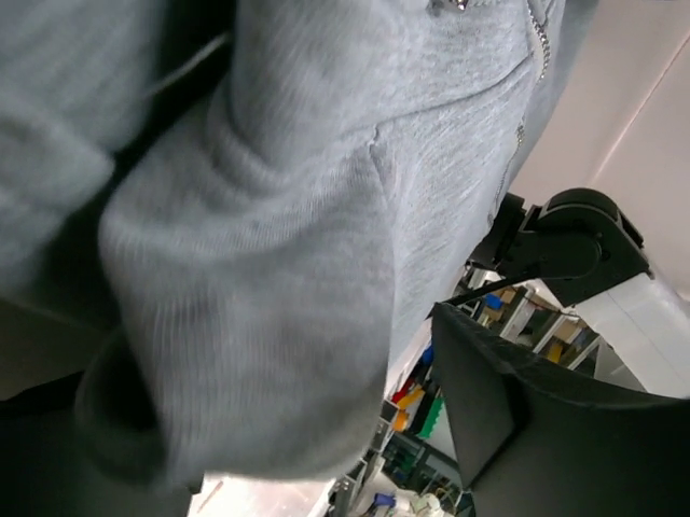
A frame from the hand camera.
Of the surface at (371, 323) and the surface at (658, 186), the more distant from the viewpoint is the surface at (658, 186).
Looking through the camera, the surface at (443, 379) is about 131 millimeters away.
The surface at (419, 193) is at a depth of 125 millimeters.
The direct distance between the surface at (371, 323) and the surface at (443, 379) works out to 54 millimeters.
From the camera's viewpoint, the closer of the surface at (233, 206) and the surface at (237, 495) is the surface at (233, 206).
